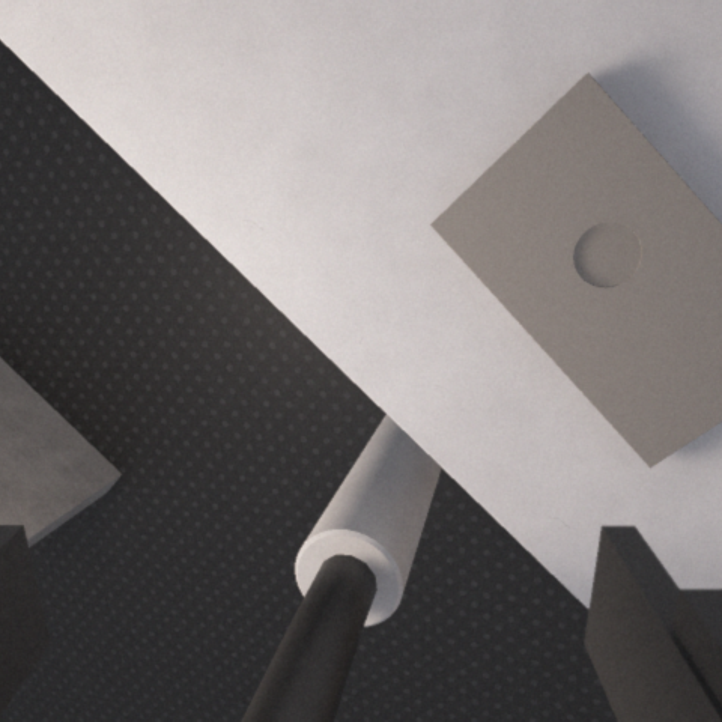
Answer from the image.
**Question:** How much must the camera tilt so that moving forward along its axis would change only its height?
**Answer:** 22 deg

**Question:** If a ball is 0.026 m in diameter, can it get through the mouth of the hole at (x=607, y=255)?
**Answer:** yes

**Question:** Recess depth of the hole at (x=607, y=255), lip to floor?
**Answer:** 0.003 m

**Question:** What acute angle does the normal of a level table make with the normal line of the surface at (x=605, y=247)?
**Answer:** 0 deg

